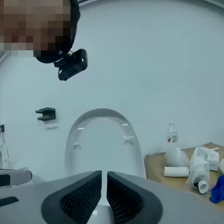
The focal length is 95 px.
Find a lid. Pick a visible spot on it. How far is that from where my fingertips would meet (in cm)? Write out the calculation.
Where the fingertips would meet: at (100, 170), depth ≈ 10.7 cm
Lid: at (102, 140), depth ≈ 45.7 cm
Forward = object depth - fingertip depth = 45.7 - 10.7 = 35.0 cm
Right of the fingertips ≈ -1.2 cm
Down from the fingertips ≈ 1.5 cm
Straight-line distance = sqrt(forward^2 + right^2 + down^2) = sqrt(35.0^2 + (-1.2)^2 + 1.5^2) = 35.1 cm
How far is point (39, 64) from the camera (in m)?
0.856
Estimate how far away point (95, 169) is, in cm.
43.7
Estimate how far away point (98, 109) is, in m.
0.459
